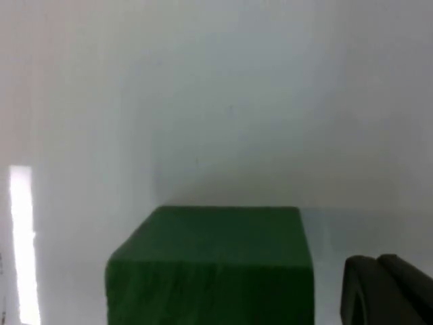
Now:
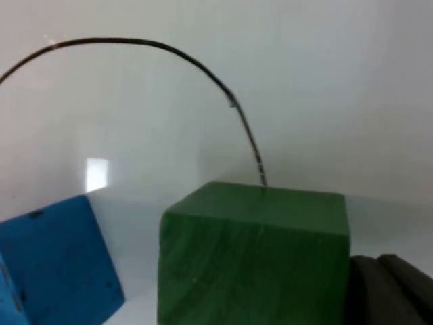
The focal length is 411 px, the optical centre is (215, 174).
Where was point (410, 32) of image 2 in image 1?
[90, 61]
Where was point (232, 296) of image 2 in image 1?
out of view
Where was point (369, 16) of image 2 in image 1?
[53, 46]
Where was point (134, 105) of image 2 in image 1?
out of view
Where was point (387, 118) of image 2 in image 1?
[85, 142]
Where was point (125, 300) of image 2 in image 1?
out of view
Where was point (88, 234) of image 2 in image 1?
out of view
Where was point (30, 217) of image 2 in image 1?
out of view
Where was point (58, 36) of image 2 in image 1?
out of view
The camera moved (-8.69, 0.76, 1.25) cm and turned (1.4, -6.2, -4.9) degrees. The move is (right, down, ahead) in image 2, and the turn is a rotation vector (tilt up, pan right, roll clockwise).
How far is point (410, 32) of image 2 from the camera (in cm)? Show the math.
Match in image 1: (90, 61)
Lens distortion: small
Corrected for the turn = (90, 61) rotated by (-1.4, 6.2, 4.9) degrees = (147, 66)
Disparity in x = 147 − 410 = -263 px
Pixels from centre = 147 − 215 = -68 px
Depth = (focal length × move right − pixels from centre × move ahead) / disparity = (411 × (-8.69) − (-68) × 1.25) / (-263) = (-3571.59 − (-85)) / (-263) = -3486.59 / (-263) = 13.3 cm
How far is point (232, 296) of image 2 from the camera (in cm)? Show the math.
Match in image 1: out of view, so can't triangulate
Estimated depth ≈ 10.8 cm
